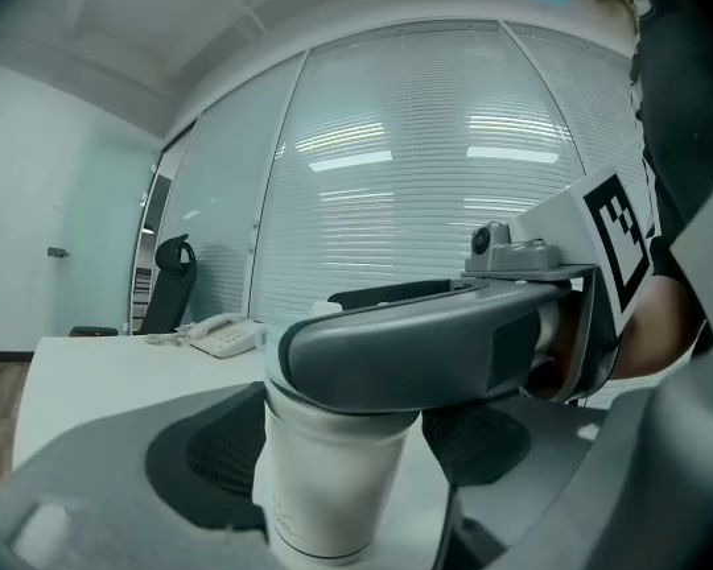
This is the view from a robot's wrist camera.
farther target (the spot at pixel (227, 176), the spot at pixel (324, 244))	The spot at pixel (227, 176)
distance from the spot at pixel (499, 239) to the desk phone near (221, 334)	61.9 cm
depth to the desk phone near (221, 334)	47.9 cm
